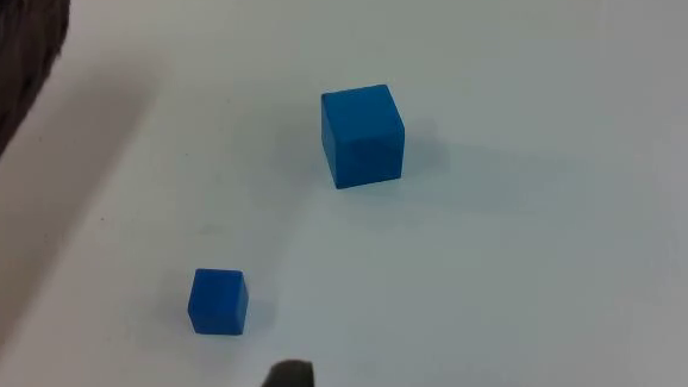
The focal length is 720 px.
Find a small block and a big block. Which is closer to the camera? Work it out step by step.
Small block: at (217, 303), depth ≈ 42.7 cm
Big block: at (363, 135), depth ≈ 48.7 cm
Depths: 42.7 < 48.7
Closer: small block
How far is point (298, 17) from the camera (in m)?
0.659
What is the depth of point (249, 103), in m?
0.584
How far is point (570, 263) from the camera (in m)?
0.480
